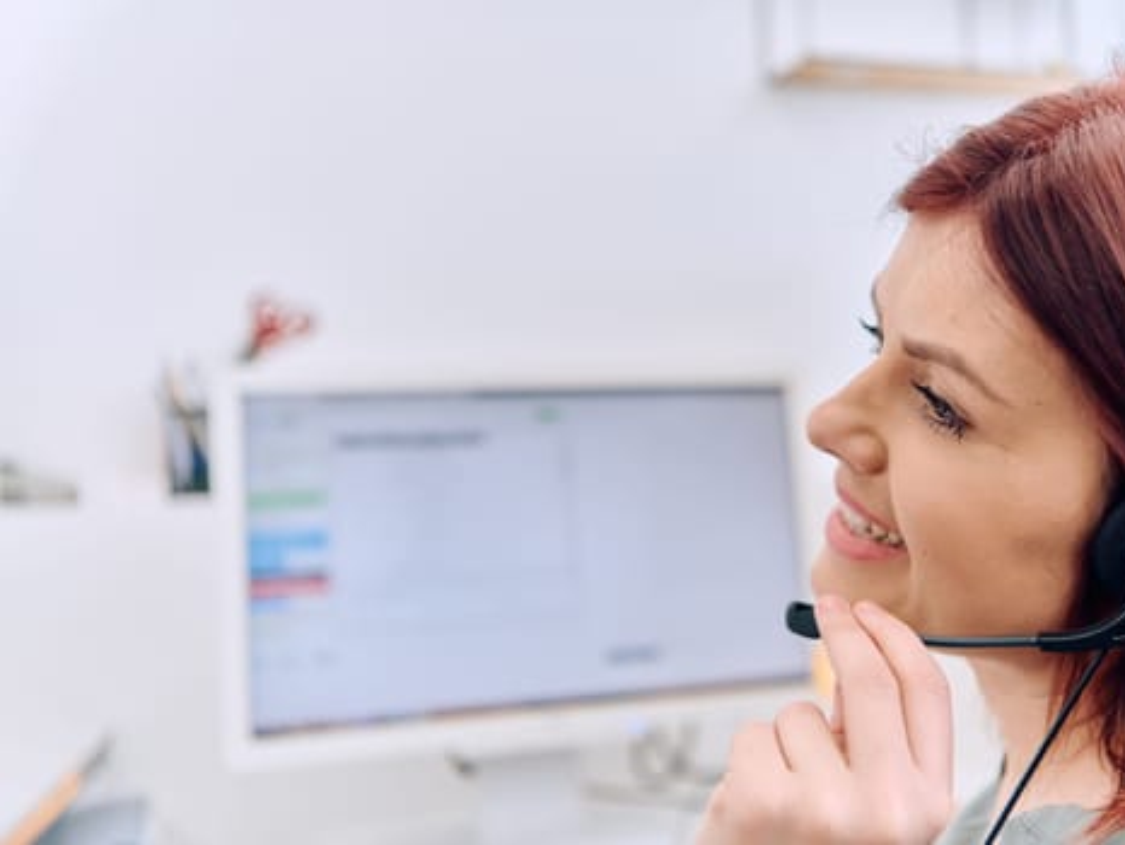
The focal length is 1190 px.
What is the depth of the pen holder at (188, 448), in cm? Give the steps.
Edge pixels: (184, 416), (188, 494)
Physical size ≈ 7.8 cm
Size in pixels = √((188 − 184)² + (494 − 416)²) = 78 px
Depth = focal length × physical size ÷ size in pixels = 1190 × 7.8 ÷ 78 = 119.0 cm
